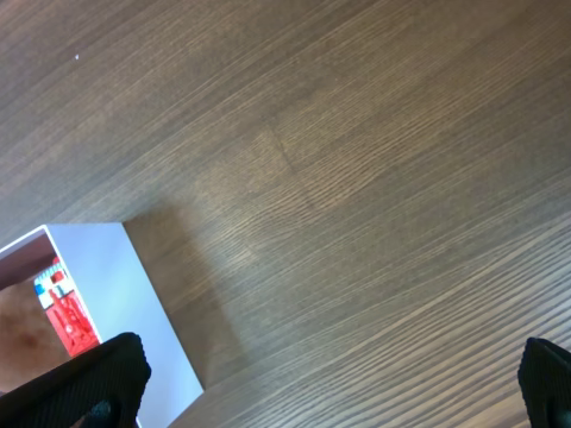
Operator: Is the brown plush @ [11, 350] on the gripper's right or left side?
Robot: left
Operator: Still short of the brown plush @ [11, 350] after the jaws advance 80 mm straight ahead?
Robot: Yep.
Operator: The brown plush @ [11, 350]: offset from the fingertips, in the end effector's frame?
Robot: 270 mm left, then 167 mm down, then 170 mm forward.
